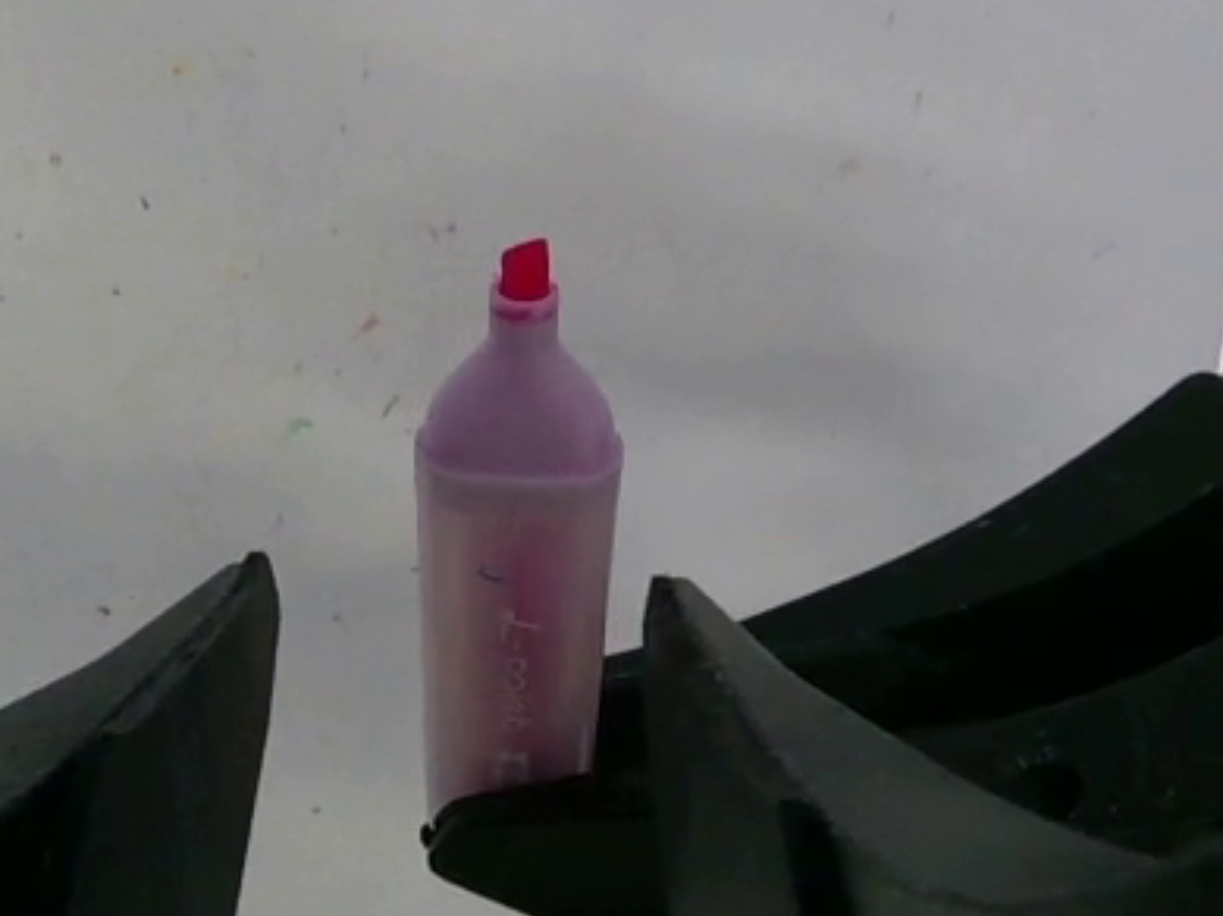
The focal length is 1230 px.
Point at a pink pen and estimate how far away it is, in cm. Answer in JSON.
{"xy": [518, 443], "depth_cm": 13.5}
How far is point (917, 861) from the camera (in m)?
0.07
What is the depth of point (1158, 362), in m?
0.62
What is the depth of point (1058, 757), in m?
0.15
